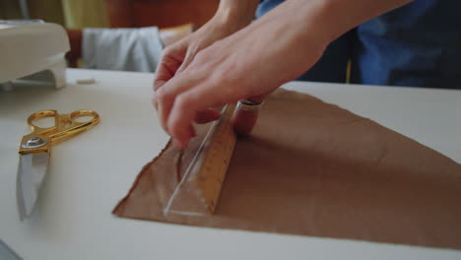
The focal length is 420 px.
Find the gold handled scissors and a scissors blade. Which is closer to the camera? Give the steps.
Gold handled scissors: pixel (42, 152), depth ≈ 65.7 cm
Scissors blade: pixel (30, 181), depth ≈ 58.5 cm
Compare the depths: 58.5 < 65.7
Answer: scissors blade
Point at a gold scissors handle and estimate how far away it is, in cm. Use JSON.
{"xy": [56, 130], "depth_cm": 73.4}
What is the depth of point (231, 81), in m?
0.602
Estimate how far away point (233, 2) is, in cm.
93.9
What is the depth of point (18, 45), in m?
0.821
